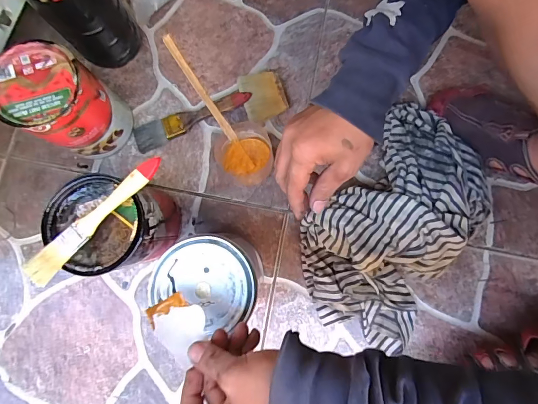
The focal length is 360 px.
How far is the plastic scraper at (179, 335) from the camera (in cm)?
31.6
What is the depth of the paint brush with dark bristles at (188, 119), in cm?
50.3
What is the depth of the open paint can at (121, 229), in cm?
41.9
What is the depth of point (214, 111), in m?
0.385
